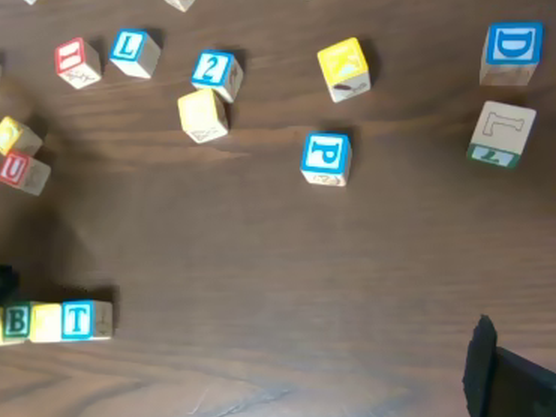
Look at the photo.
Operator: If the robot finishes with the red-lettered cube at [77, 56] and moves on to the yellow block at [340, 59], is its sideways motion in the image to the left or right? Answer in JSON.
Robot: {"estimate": "right"}
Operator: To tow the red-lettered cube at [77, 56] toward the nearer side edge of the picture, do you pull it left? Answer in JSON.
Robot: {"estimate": "yes"}
